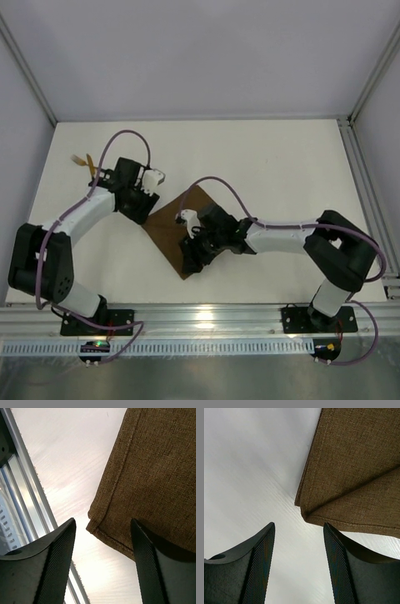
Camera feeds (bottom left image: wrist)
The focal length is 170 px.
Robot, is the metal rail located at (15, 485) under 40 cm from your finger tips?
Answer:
Yep.
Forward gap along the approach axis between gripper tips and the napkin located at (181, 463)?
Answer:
It's 2 cm.
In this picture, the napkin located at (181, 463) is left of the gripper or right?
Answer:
For the napkin located at (181, 463), it's right.
